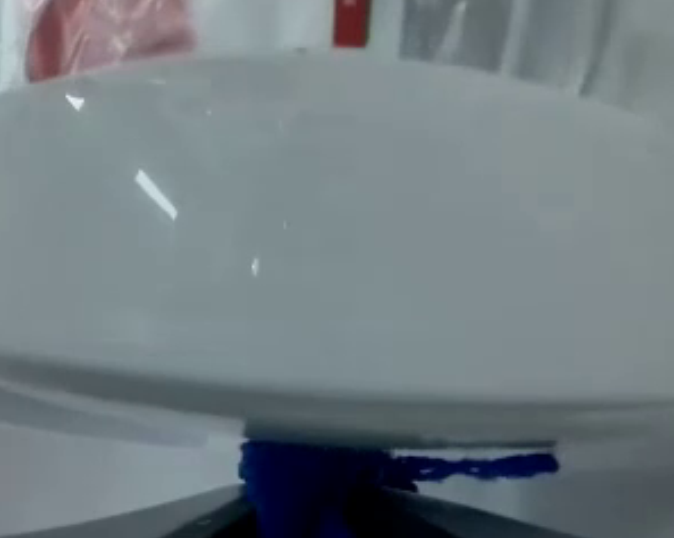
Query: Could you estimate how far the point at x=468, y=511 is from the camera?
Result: 7.0 cm.
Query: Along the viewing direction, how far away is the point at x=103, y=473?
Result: 14.4 cm.
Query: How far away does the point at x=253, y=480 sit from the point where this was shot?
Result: 8.2 cm.
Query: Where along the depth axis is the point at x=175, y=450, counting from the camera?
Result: 15.8 cm.
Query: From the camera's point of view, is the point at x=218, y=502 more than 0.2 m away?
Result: No.
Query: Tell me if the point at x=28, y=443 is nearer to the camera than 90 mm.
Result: No.
